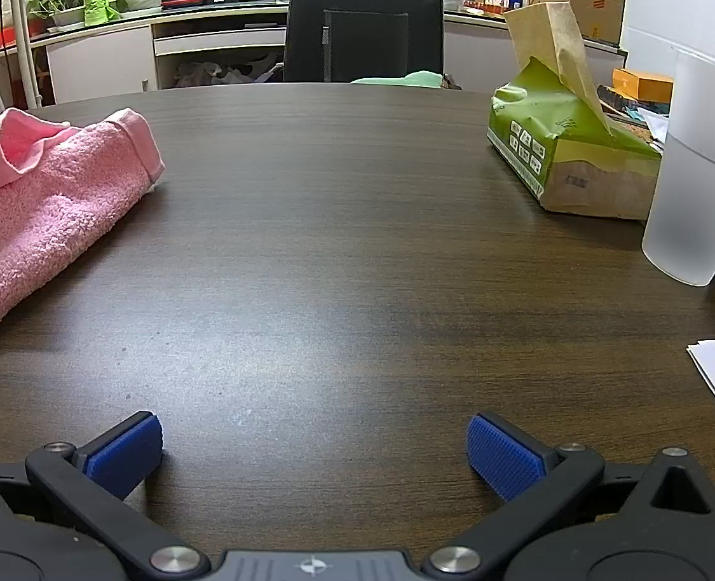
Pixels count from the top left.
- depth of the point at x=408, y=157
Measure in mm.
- I'd estimate 363 mm.
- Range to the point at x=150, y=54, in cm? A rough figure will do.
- About 136 cm.
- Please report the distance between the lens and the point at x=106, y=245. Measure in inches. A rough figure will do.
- 10 in from the camera.
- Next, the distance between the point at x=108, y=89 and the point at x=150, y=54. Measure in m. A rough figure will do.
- About 0.21 m, straight-line.
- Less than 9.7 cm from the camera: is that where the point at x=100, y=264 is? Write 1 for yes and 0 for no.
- 0
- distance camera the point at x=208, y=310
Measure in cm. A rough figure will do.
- Its depth is about 20 cm.
